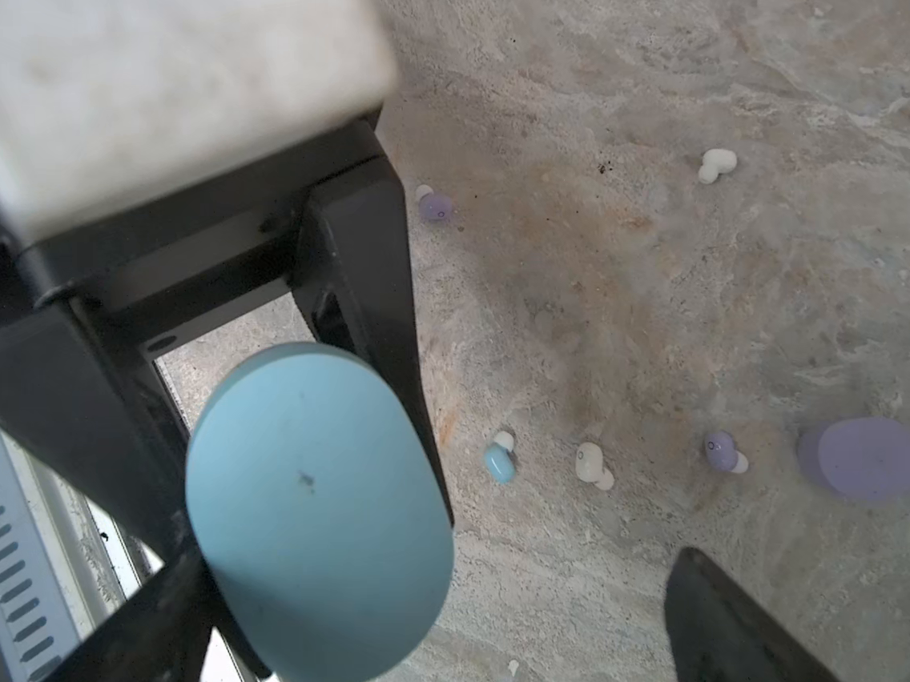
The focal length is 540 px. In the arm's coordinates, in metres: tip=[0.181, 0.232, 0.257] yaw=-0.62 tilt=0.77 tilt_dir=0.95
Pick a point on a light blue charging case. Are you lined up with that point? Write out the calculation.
Light blue charging case: pixel (321, 512)
Where the gripper would land if lowered straight down: (422, 577)
Gap right in the image ≈ -0.017 m
Gap up in the image ≈ 0.011 m
Image right, in the arm's axes = (cos(yaw), sin(yaw)) = (cos(-0.62), sin(-0.62)) = (0.814, -0.581)
Image up, in the arm's axes = (-sin(yaw), cos(yaw)) = (0.581, 0.814)
Move = gap right × image right + gap up × image up = -0.017 × (0.814, -0.581) + 0.011 × (0.581, 0.814) = (-0.007, 0.019) m
Target = tip + move = (0.181, 0.232) + (-0.007, 0.019) = (0.174, 0.251) m
Distance to move = √((-0.007)² + 0.019²) = 0.02025 m
Lined up (within 0.02 m)? 0.02025 ≥ 0.02, so no
